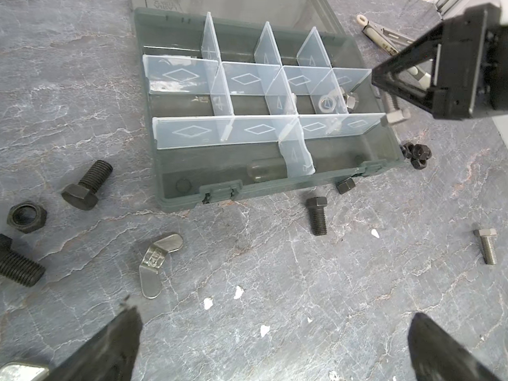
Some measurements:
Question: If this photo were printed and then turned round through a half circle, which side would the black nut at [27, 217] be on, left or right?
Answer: right

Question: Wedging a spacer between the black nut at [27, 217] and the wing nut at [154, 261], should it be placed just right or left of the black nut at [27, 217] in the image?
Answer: right

